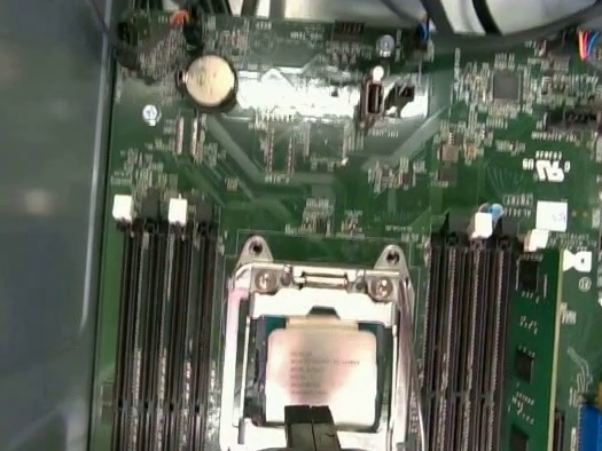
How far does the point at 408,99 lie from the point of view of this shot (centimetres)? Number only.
19
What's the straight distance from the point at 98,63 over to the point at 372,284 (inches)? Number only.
5
